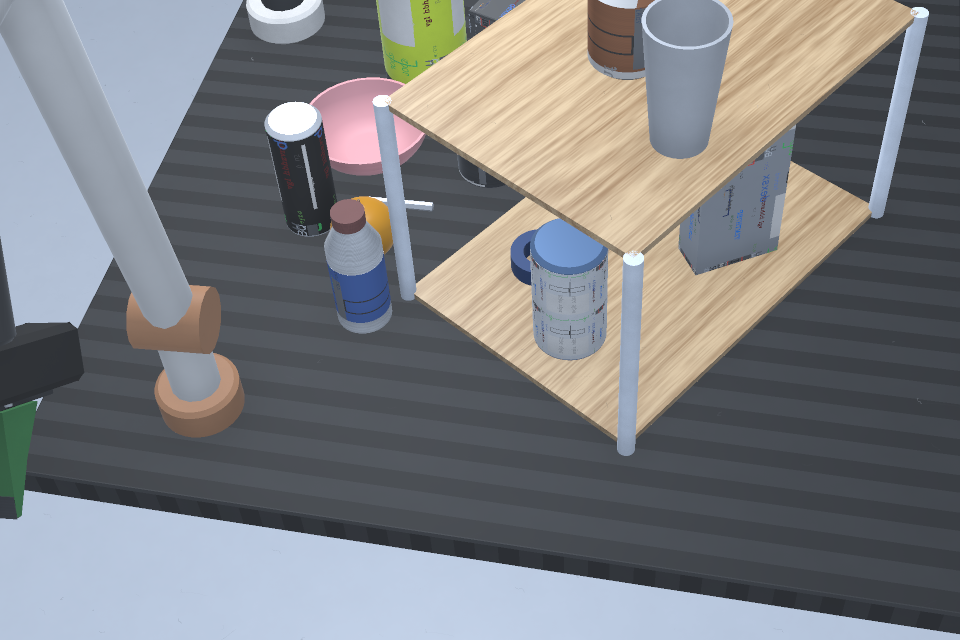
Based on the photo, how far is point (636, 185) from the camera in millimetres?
1087

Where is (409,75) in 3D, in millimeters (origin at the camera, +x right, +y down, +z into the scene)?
(-72, -251, 1468)

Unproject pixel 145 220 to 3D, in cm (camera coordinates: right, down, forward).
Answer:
(-24.5, -7.3, 104.9)

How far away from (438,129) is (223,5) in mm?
2204

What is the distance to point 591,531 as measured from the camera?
1.169 metres

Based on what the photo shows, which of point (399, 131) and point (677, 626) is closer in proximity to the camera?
point (399, 131)

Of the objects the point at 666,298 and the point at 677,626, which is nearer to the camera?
the point at 666,298

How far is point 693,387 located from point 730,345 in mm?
55

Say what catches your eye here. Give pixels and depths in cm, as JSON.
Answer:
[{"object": "bottle", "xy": [357, 269], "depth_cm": 125.4}, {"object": "cup", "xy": [684, 71], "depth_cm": 102.7}]

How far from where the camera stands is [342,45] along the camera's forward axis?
159.4 cm

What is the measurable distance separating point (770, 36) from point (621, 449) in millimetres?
367

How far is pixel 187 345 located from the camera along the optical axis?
3.810 ft

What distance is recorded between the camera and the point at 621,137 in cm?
112.2

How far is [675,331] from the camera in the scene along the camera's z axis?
1.292m

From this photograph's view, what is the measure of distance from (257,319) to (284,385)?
3.38 inches

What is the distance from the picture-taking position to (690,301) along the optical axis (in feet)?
4.311

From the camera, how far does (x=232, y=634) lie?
2181 millimetres

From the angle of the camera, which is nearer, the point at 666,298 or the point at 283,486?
the point at 283,486
